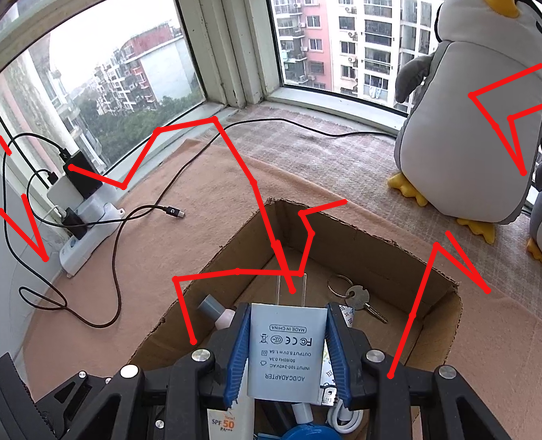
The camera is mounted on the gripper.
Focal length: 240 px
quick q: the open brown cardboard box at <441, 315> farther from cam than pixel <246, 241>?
nope
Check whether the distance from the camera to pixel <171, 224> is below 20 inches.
yep
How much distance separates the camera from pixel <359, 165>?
roughly 12.1 inches
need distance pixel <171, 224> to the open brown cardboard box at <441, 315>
roughly 12.0 inches
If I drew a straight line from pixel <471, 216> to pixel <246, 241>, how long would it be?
roughly 9.5 inches
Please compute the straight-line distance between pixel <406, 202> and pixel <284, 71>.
roughly 14.3 inches
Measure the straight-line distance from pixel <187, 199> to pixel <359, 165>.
roughly 9.2 inches
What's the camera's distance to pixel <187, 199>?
roughly 12.5 inches
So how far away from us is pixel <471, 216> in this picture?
roughly 8.0 inches
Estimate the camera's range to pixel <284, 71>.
roughly 17.2 inches
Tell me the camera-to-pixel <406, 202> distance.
roughly 10.1 inches
